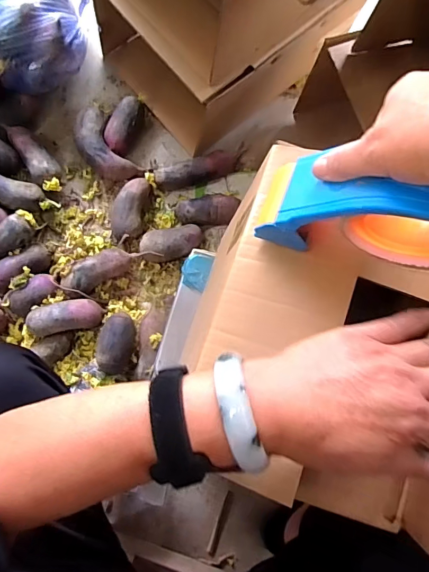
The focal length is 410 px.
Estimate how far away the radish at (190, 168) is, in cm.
80.8
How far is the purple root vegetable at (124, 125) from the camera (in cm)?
83.2
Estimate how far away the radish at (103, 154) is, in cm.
81.8
